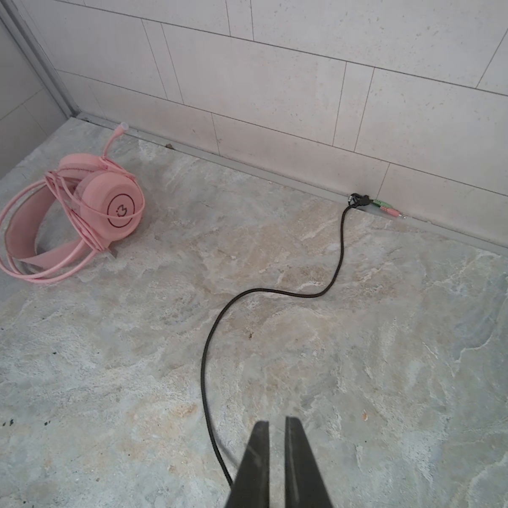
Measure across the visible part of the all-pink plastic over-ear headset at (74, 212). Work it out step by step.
Physical size ≈ 14.2 cm
Edge pixels: (46, 172), (102, 251)
Apparent size = √((102 − 46)² + (251 − 172)²) = 97 px
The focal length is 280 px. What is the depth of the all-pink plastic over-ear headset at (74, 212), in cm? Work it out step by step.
Depth = focal length × physical size ÷ apparent size = 280 × 14.2 ÷ 97 = 41.0 cm
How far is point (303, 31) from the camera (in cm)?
37.0
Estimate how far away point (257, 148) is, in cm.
55.7
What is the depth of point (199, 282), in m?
0.451
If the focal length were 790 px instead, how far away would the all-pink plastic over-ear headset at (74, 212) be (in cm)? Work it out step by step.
Depth = focal length × physical size ÷ apparent size = 790 × 14.2 ÷ 97 = 115.6 cm
